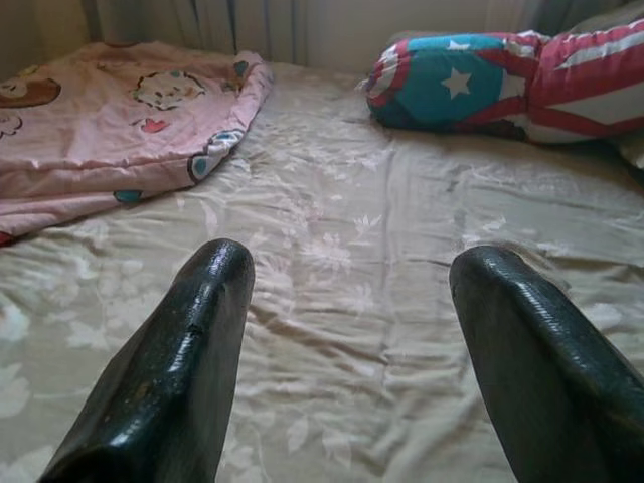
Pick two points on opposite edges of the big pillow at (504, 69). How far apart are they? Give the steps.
Physical span: about 21.9 cm
Endpoints: (502, 34), (510, 134)
Span in pixels = sqrt((510 - 502)^2 + (134 - 34)^2) = 100 px
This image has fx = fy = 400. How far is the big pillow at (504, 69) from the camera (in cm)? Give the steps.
Distance = focal length * physical span / span in pixels = 400 * 21.9 / 100 = 87.6 cm
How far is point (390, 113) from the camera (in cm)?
92.7
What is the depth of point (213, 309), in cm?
7.2
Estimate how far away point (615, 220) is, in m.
0.712
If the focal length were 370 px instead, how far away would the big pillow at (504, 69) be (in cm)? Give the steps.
Distance = focal length * physical span / span in pixels = 370 * 21.9 / 100 = 81.0 cm
